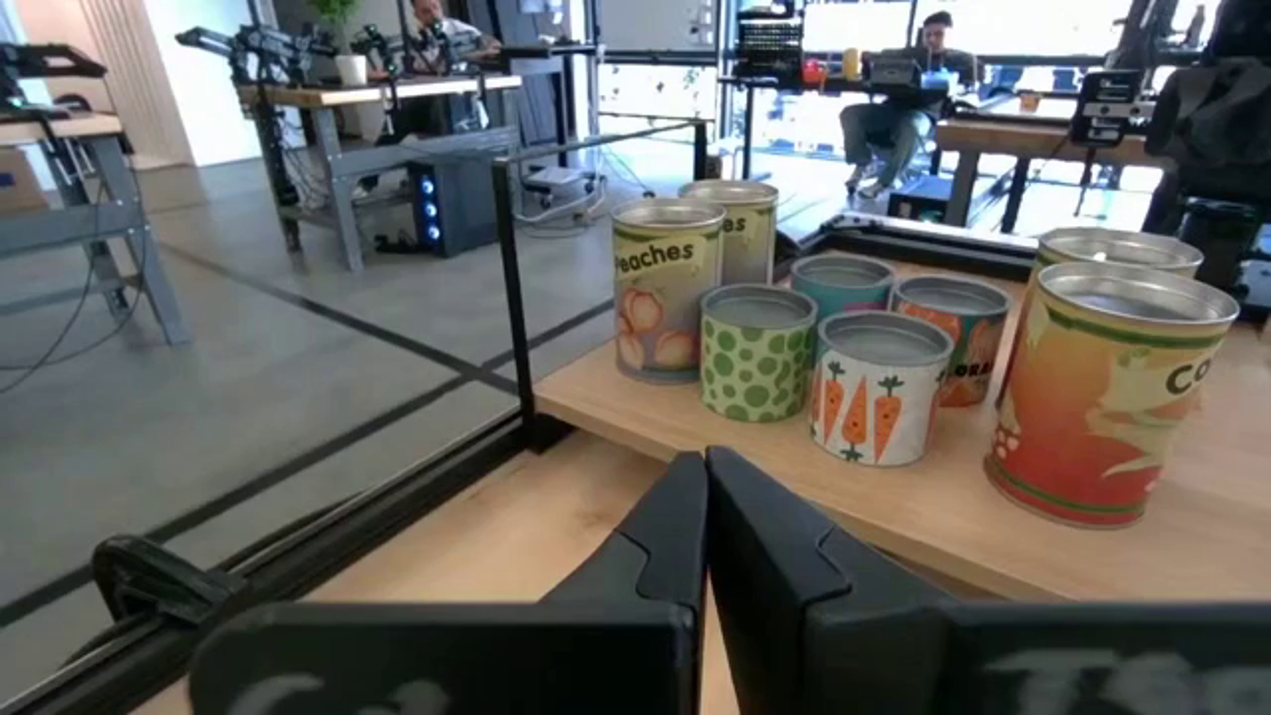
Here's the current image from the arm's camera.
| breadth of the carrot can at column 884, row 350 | 2.3 inches |
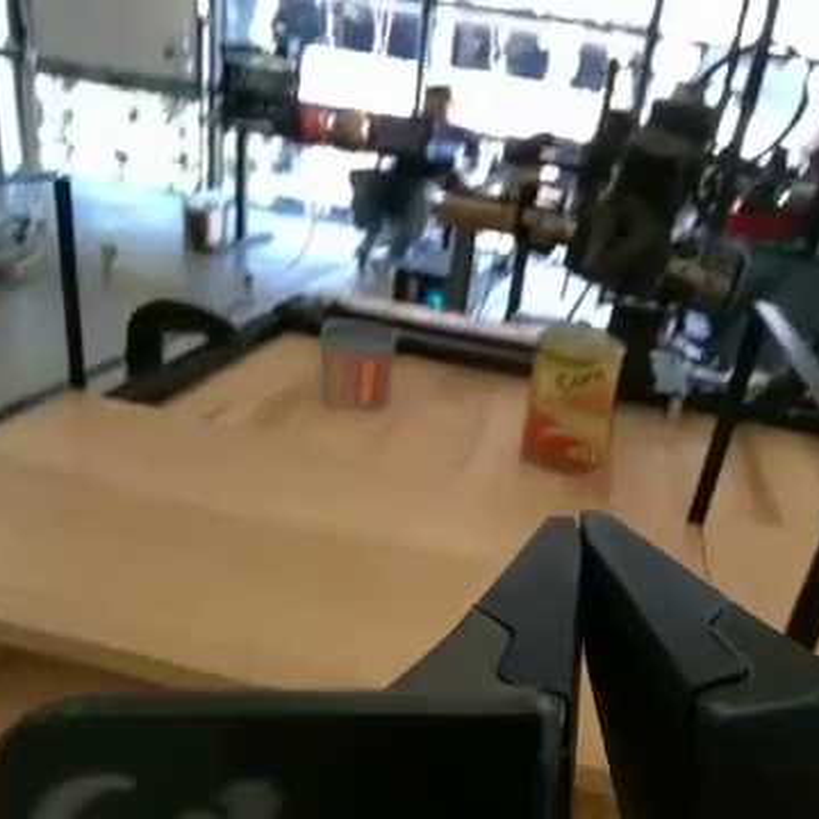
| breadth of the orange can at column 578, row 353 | 2.4 inches |
